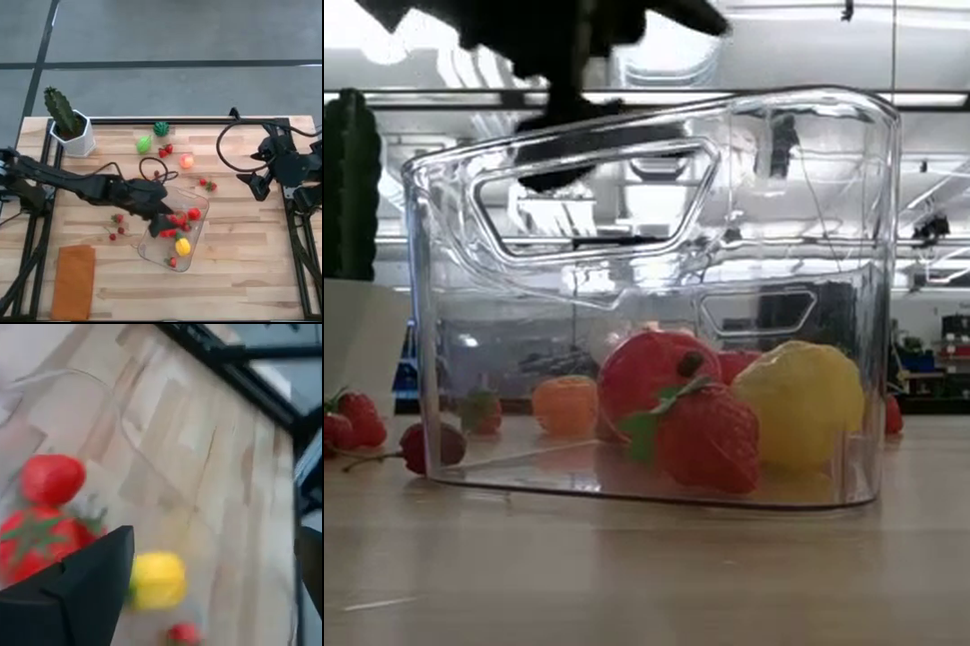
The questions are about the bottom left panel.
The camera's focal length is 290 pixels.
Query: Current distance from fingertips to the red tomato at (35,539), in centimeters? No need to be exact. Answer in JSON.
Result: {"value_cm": 14}
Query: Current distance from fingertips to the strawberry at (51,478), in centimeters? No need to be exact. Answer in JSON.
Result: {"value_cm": 16}
